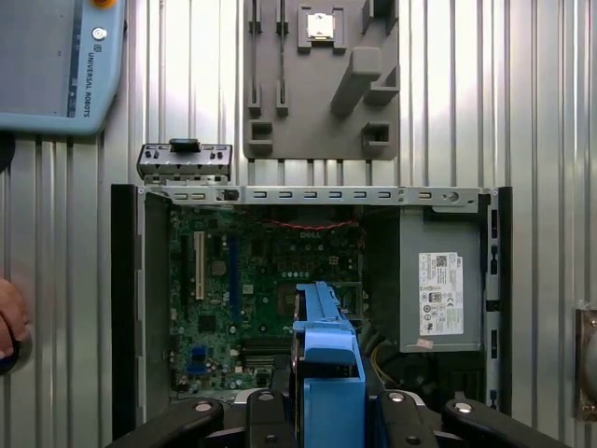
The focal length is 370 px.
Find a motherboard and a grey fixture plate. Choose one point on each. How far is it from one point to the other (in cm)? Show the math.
Motherboard: at (243, 280), depth ≈ 47.7 cm
Grey fixture plate: at (323, 84), depth ≈ 49.2 cm
Offset across the image ≈ 28.0 cm
Depth offset = 49.2 − 47.7 = 1.5 cm
Distance = √(offset across the image² + depth offset²) = √(28.0² + 1.5²) = 28.0 cm
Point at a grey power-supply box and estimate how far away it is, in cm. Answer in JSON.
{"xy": [440, 289], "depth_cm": 34.7}
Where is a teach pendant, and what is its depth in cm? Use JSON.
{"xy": [55, 56], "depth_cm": 45.2}
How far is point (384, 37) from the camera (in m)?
0.499
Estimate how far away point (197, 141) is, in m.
0.359
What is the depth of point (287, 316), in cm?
48.0
